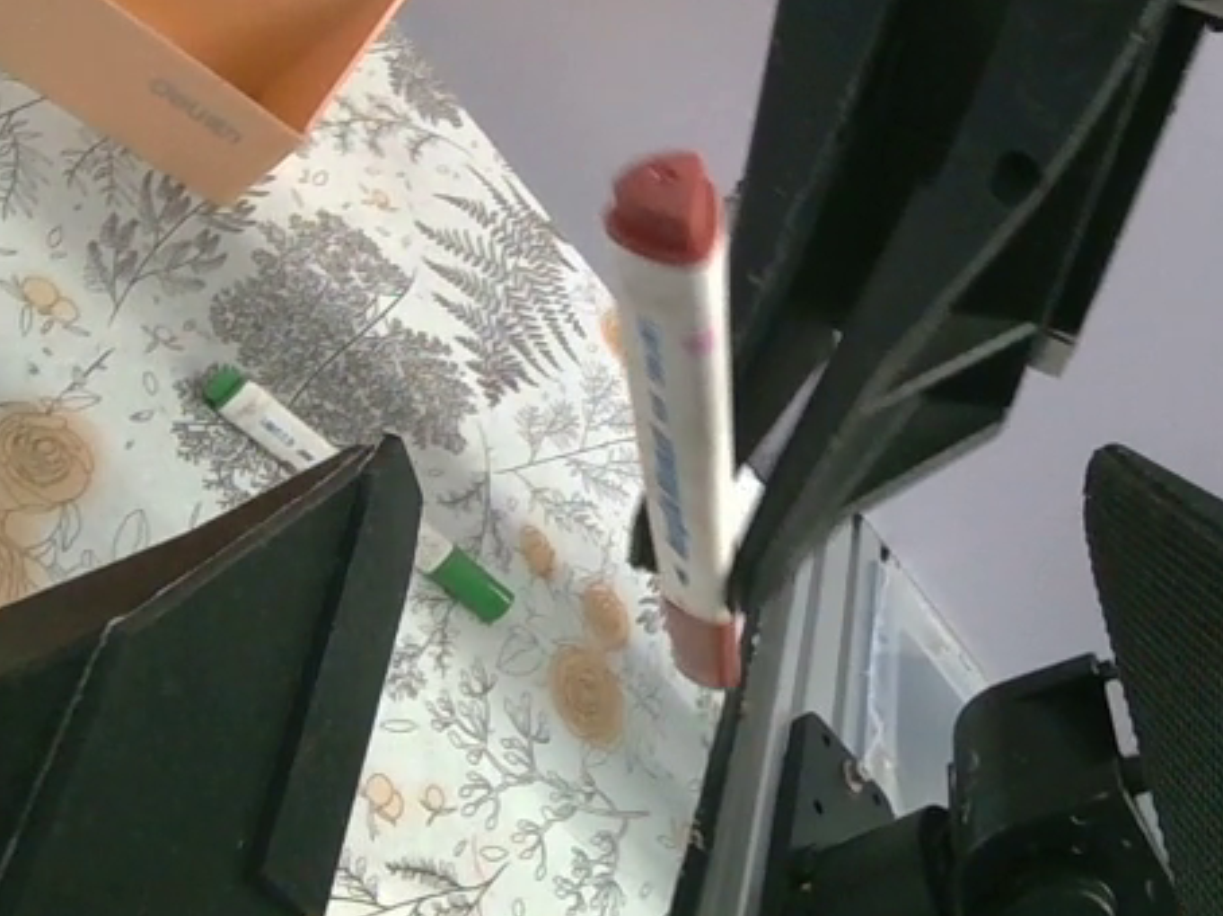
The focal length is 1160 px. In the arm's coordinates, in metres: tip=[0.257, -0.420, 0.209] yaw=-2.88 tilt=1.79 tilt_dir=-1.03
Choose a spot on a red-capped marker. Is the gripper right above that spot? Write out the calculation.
Red-capped marker: pixel (669, 219)
Going straight down, the gripper lands at: (724, 467)
Gap right in the picture ≈ -0.034 m
Gap up in the picture ≈ -0.011 m, after correcting for the viewing angle (in raw pixels, the point is above the landing spot)
Picture right, in the arm's axes = (cos(yaw), sin(yaw)) = (cos(-2.88), sin(-2.88)) = (-0.966, -0.259)
Picture up, in the arm's axes = (-sin(yaw), cos(yaw)) = (0.259, -0.966)
Move = gap right × picture right + gap up × picture up = -0.034 × (-0.966, -0.259) + (-0.011) × (0.259, -0.966) = (0.030, 0.019) m
Target = tip + move = (0.257, -0.420) + (0.030, 0.019) = (0.287, -0.401) m
Distance to move = √(0.030² + 0.019²) = 0.036 m
Lined up (within 0.02 m)? 0.036 ≥ 0.02, so no
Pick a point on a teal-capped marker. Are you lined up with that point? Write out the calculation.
Teal-capped marker: pixel (241, 400)
Going straight down, the gripper lands at: (724, 467)
Gap right in the picture ≈ -0.013 m
Gap up in the picture ≈ 0.166 m
Picture right, in the arm's axes = (cos(yaw), sin(yaw)) = (cos(-2.88), sin(-2.88)) = (-0.966, -0.259)
Picture up, in the arm's axes = (-sin(yaw), cos(yaw)) = (0.259, -0.966)
Move = gap right × picture right + gap up × picture up = -0.013 × (-0.966, -0.259) + 0.166 × (0.259, -0.966) = (0.056, -0.157) m
Target = tip + move = (0.257, -0.420) + (0.056, -0.157) = (0.313, -0.577) m
Distance to move = √(0.056² + (-0.157)²) = 0.167 m
Lined up (within 0.02 m)? 0.167 ≥ 0.02, so no
